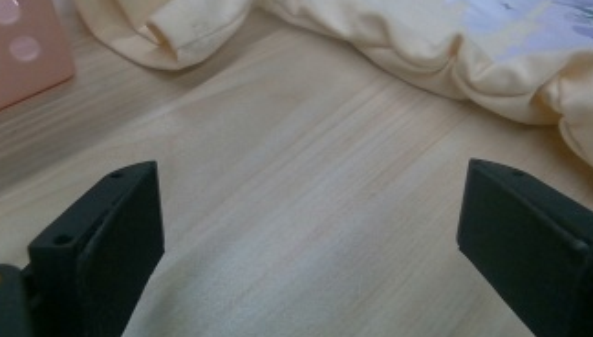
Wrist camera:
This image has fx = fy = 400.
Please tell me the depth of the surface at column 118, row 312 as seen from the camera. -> Approximately 7.2 centimetres.
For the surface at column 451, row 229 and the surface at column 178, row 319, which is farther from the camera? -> That's the surface at column 451, row 229.
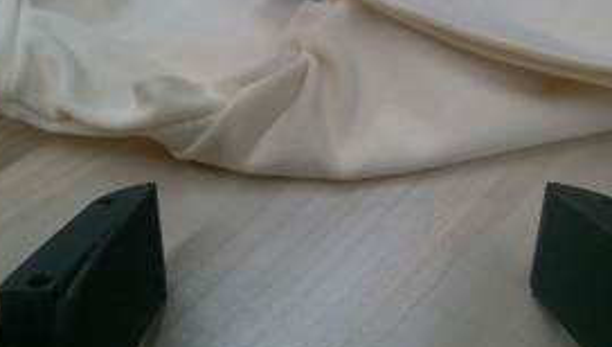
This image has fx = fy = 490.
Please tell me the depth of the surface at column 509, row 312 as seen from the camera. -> Approximately 9.7 centimetres.
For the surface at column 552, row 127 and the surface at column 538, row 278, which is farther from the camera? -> That's the surface at column 552, row 127.
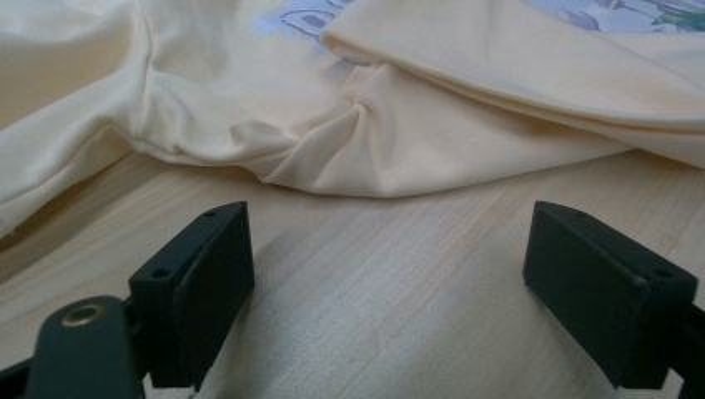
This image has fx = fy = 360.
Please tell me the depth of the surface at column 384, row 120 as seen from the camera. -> Approximately 11.8 centimetres.
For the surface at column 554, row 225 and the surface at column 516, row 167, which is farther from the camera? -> That's the surface at column 516, row 167.
